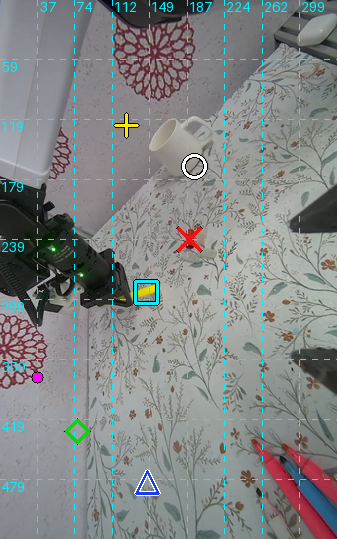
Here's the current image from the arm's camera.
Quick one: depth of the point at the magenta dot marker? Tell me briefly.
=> Maybe 50.3 centimeters.
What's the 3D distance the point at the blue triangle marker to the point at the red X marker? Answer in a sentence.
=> My estimate is 42.1 centimeters.
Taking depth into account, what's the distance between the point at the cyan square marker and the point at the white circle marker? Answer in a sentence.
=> I'd say 32.9 centimeters.
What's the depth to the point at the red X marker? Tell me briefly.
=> 46.1 centimeters or so.
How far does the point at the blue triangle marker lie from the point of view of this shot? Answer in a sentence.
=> That's 32.4 centimeters.
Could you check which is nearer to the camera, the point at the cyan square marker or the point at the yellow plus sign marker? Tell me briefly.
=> Looks like the point at the cyan square marker.
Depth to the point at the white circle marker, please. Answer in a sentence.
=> I'd say 56.7 centimeters.
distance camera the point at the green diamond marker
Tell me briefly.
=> About 48.3 centimeters.
